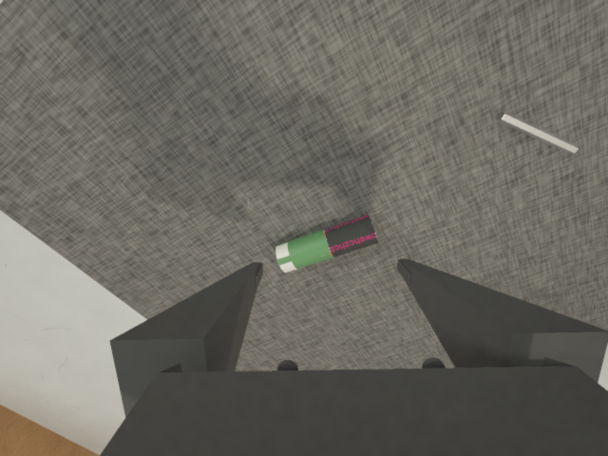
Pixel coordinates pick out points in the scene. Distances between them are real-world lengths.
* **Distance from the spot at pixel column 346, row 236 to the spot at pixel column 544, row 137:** 5.1 in
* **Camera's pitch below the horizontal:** 57°
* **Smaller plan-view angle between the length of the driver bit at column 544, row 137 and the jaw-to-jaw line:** 23°
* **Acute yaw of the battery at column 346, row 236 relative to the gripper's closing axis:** 21°
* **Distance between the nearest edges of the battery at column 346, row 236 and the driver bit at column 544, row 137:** 3.6 in
